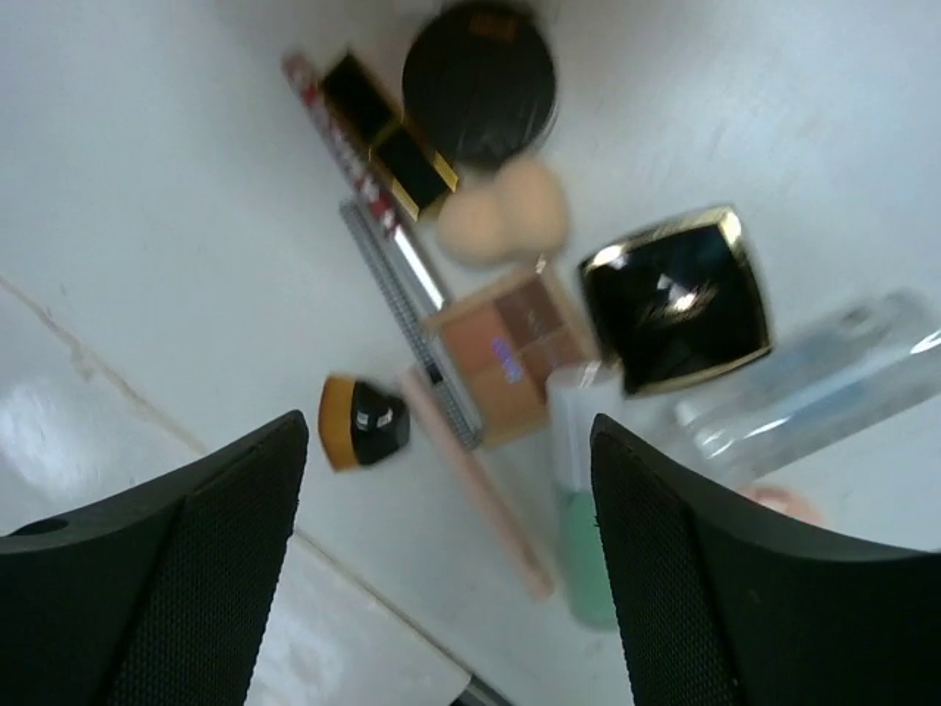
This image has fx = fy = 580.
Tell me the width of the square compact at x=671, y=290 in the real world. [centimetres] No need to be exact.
6 centimeters
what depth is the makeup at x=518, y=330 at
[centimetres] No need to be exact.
26 centimeters
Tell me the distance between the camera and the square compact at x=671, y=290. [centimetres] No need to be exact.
23 centimeters
